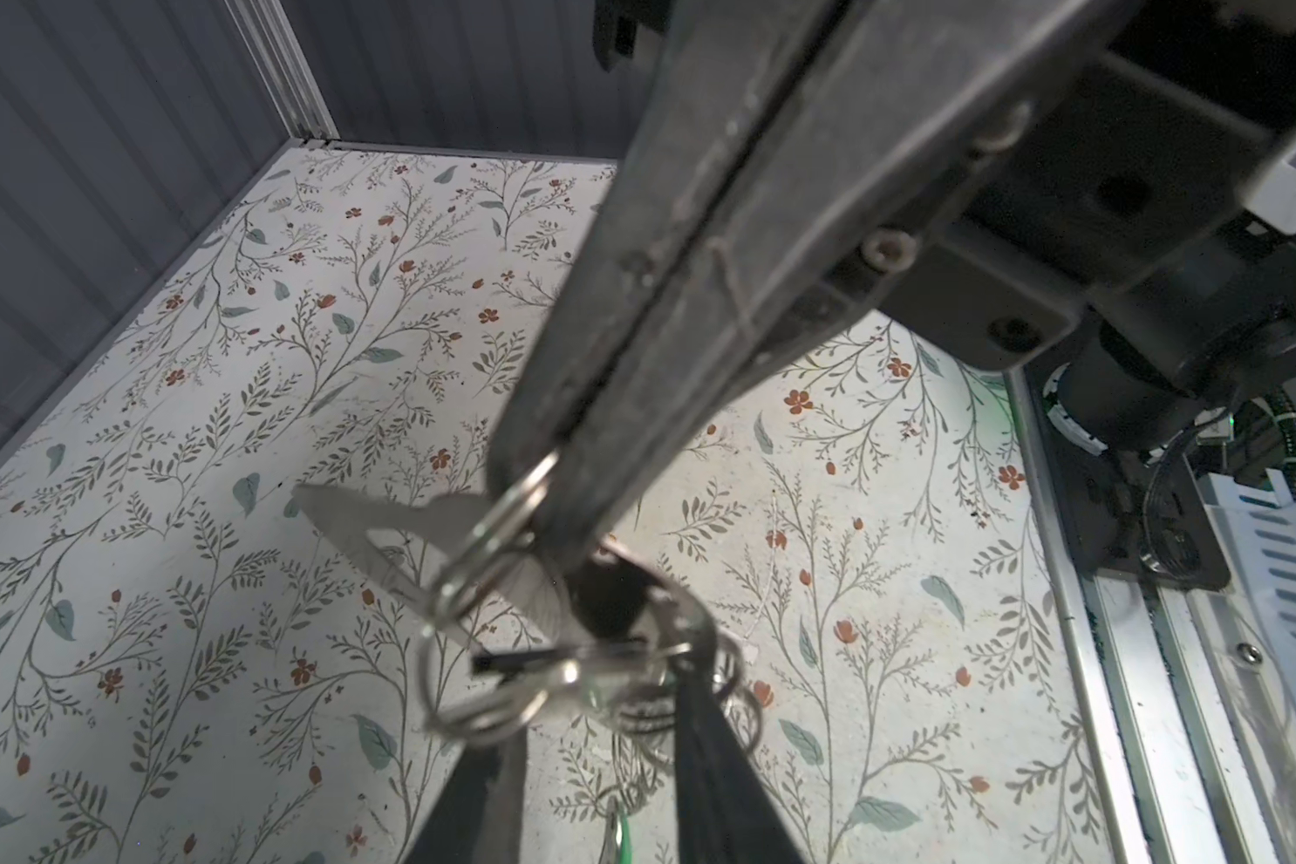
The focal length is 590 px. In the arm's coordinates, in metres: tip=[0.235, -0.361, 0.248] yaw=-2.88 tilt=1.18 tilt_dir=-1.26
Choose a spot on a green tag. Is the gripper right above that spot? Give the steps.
Green tag: pixel (620, 840)
Where the gripper would land: (593, 715)
Error right in the picture ≈ -0.015 m (measured parallel to the ground, though from here the point appears right of the landing spot)
Error up in the picture ≈ 0.001 m
Picture right, in the arm's axes = (cos(yaw), sin(yaw)) = (cos(-2.88), sin(-2.88)) = (-0.966, -0.259)
Picture up, in the arm's axes = (-sin(yaw), cos(yaw)) = (0.259, -0.966)
Move = error right · picture right + error up · picture up = -0.015 · (-0.966, -0.259) + 0.001 · (0.259, -0.966) = (0.015, 0.003) m
Target = tip + move = (0.235, -0.361) + (0.015, 0.003) = (0.250, -0.358) m
Length of the move = √(0.015² + 0.003²) = 0.015 m
Lined up (within 0.02 m)? 0.015 < 0.02, so yes
